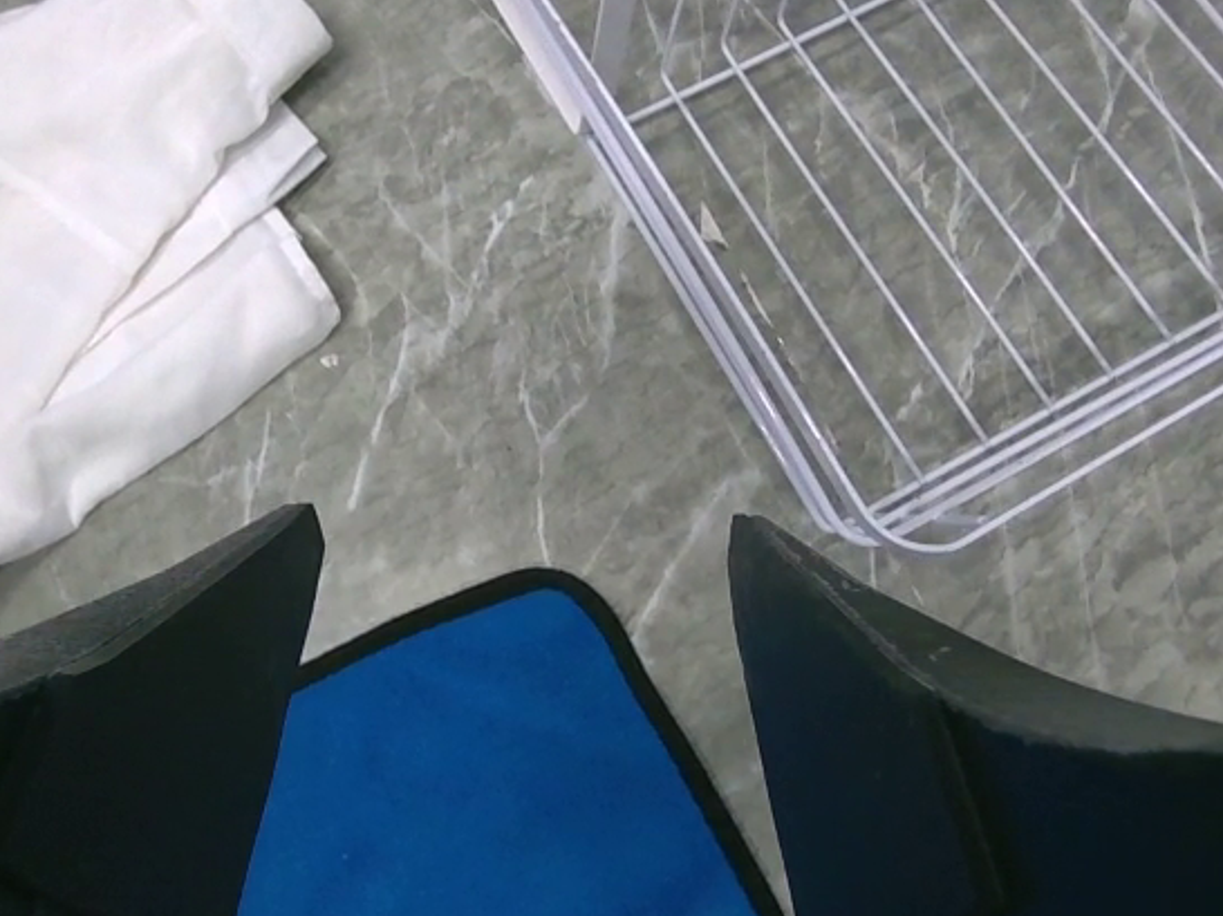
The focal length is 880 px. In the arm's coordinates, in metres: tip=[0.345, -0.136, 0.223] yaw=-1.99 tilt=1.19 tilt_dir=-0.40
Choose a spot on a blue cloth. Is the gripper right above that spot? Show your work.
Blue cloth: pixel (482, 800)
Going straight down, the gripper lands at: (567, 630)
Offset right in the picture ≈ -0.031 m
Offset up in the picture ≈ -0.062 m
Picture right, in the arm's axes = (cos(yaw), sin(yaw)) = (cos(-1.99), sin(-1.99)) = (-0.407, -0.913)
Picture up, in the arm's axes = (-sin(yaw), cos(yaw)) = (0.913, -0.407)
Move = offset right × picture right + offset up × picture up = -0.031 × (-0.407, -0.913) + (-0.062) × (0.913, -0.407) = (-0.044, 0.054) m
Target = tip + move = (0.345, -0.136) + (-0.044, 0.054) = (0.301, -0.082) m
Length of the move = √((-0.044)² + 0.054²) = 0.070 m
Lined up (within 0.02 m)? 0.070 ≥ 0.02, so no
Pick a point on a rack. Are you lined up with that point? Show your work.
Rack: pixel (935, 142)
Going straight down, the gripper lands at: (567, 630)
Offset right in the picture ≈ 0.165 m
Offset up in the picture ≈ 0.217 m
Picture right, in the arm's axes = (cos(yaw), sin(yaw)) = (cos(-1.99), sin(-1.99)) = (-0.407, -0.913)
Picture up, in the arm's axes = (-sin(yaw), cos(yaw)) = (0.913, -0.407)
Move = offset right × picture right + offset up × picture up = 0.165 × (-0.407, -0.913) + 0.217 × (0.913, -0.407) = (0.131, -0.239) m
Target = tip + move = (0.345, -0.136) + (0.131, -0.239) = (0.476, -0.375) m
Length of the move = √(0.131² + (-0.239)²) = 0.273 m
Lined up (within 0.02 m)? 0.273 ≥ 0.02, so no
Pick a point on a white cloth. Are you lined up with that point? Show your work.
White cloth: pixel (25, 153)
Going straight down, the gripper lands at: (567, 630)
Offset right in the picture ≈ -0.239 m
Offset up in the picture ≈ 0.200 m
Picture right, in the arm's axes = (cos(yaw), sin(yaw)) = (cos(-1.99), sin(-1.99)) = (-0.407, -0.913)
Picture up, in the arm's axes = (-sin(yaw), cos(yaw)) = (0.913, -0.407)
Move = offset right × picture right + offset up × picture up = -0.239 × (-0.407, -0.913) + 0.200 × (0.913, -0.407) = (0.280, 0.137) m
Target = tip + move = (0.345, -0.136) + (0.280, 0.137) = (0.625, 0.001) m
Length of the move = √(0.280² + 0.137²) = 0.312 m
Lined up (within 0.02 m)? 0.312 ≥ 0.02, so no
